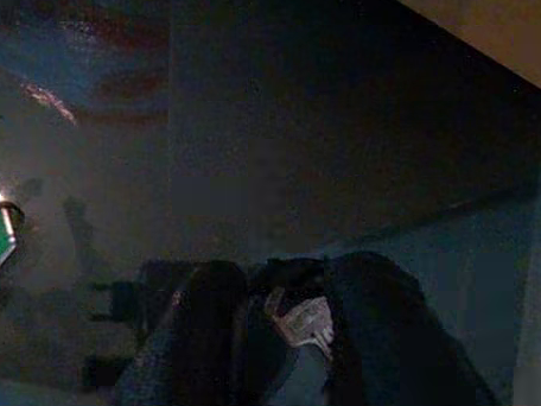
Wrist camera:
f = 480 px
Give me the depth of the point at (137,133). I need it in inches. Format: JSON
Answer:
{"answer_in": 5.0}
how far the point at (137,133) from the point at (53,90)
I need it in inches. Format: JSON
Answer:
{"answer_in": 1.0}
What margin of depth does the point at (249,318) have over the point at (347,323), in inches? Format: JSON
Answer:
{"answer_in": 1.9}
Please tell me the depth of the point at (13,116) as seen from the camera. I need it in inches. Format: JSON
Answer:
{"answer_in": 4.7}
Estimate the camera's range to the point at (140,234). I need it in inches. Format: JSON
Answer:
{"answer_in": 4.8}
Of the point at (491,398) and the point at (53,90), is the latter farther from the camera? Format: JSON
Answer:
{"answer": true}
